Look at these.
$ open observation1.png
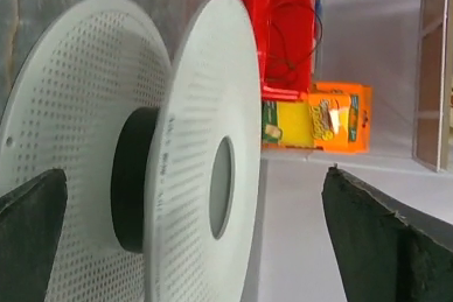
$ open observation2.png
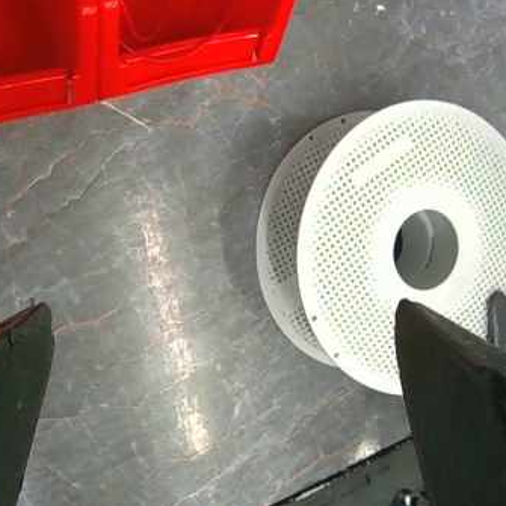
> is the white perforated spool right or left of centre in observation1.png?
left
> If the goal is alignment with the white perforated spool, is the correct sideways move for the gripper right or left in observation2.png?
right
